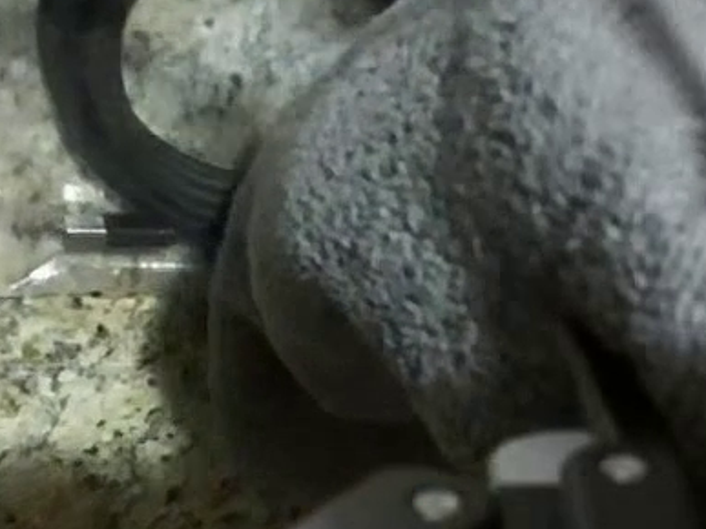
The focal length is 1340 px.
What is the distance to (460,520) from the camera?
11.7 cm

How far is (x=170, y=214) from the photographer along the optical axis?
17.09 inches

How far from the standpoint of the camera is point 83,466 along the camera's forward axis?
0.482 meters

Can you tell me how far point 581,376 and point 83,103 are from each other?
28.5cm

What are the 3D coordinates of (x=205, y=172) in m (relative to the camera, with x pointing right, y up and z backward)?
(-0.047, 0.030, -0.434)

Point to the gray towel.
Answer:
(557, 159)

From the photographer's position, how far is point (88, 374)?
18.32 inches

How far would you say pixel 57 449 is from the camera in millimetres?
476

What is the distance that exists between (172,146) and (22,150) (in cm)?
4.6

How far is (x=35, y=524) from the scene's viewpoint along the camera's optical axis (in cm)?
48.8

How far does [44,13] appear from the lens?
396 millimetres

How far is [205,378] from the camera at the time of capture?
0.475 m

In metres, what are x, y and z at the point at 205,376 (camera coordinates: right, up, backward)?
(-0.052, -0.040, -0.474)
